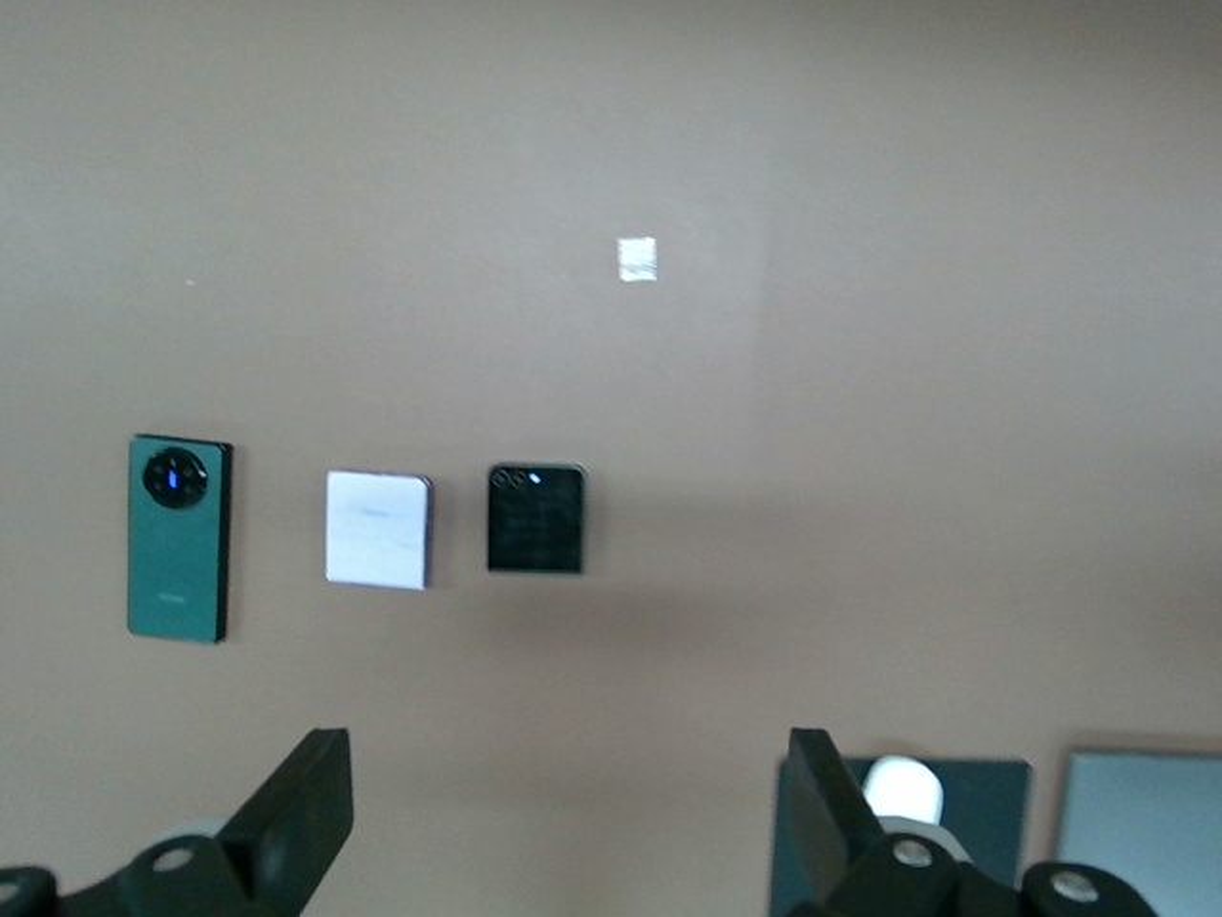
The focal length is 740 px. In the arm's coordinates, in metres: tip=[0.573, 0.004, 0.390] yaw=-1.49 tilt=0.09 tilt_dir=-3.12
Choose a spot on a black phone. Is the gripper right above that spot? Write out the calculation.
Black phone: pixel (537, 501)
Where the gripper would land: (606, 456)
Error right in the picture ≈ -0.052 m
Error up in the picture ≈ -0.031 m
Picture right, in the arm's axes = (cos(yaw), sin(yaw)) = (cos(-1.49), sin(-1.49)) = (0.081, -0.997)
Picture up, in the arm's axes = (-sin(yaw), cos(yaw)) = (0.997, 0.081)
Move = error right × picture right + error up × picture up = -0.052 × (0.081, -0.997) + (-0.031) × (0.997, 0.081) = (-0.035, 0.049) m
Goal = tip + move = (0.573, 0.004) + (-0.035, 0.049) = (0.538, 0.053) m
Distance to move = √((-0.035)² + 0.049²) = 0.060 m
Lined up (within 0.02 m)? 0.060 ≥ 0.02, so no
